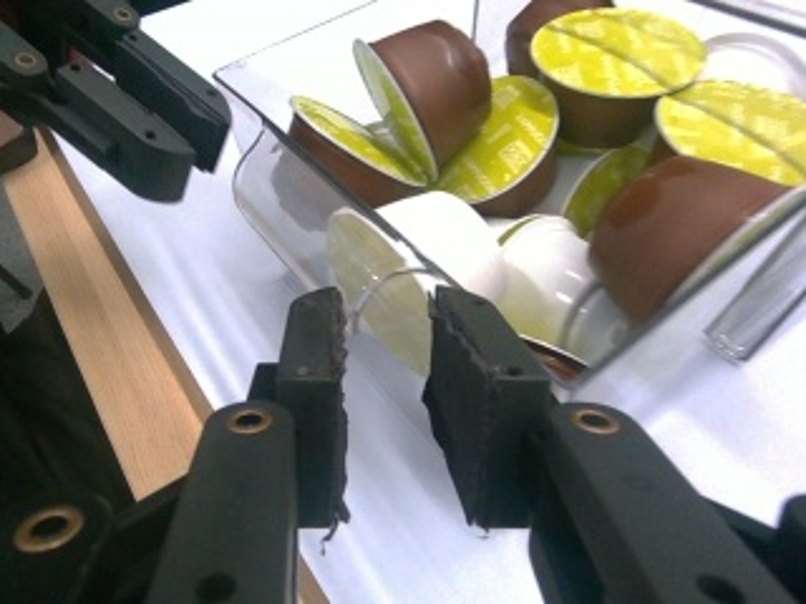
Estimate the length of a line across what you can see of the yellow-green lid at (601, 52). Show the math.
Actual size ≈ 5.2 cm
Opposite edges: (532, 52), (703, 52)
Apparent size = 703 - 532 = 171 px
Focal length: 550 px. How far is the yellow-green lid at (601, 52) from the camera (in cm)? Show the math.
Distance = focal length × actual size / apparent size = 550 × 5.2 / 171 = 16.7 cm
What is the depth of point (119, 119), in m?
0.141
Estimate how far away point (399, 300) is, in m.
0.102
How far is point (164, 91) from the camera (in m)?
0.158
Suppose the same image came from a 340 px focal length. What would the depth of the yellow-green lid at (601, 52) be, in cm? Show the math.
Distance = focal length × actual size / apparent size = 340 × 5.2 / 171 = 10.3 cm
